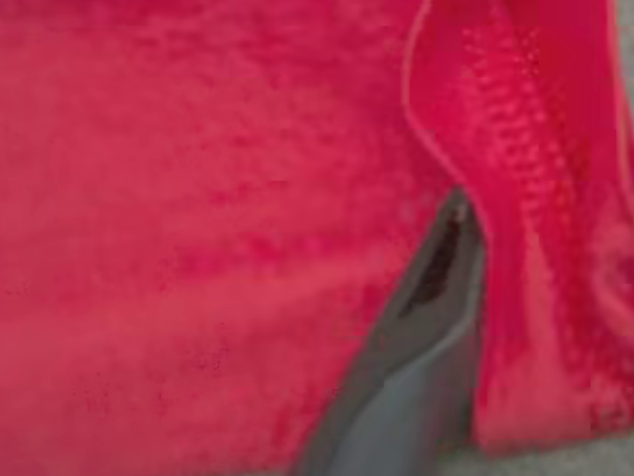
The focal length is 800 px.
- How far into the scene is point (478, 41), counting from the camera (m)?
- I'd say 0.103 m.
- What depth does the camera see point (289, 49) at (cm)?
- Roughly 11.2 cm.
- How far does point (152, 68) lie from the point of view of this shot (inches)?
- Approximately 4.6 in.
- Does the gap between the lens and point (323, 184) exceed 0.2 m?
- no
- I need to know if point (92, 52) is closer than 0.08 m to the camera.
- no
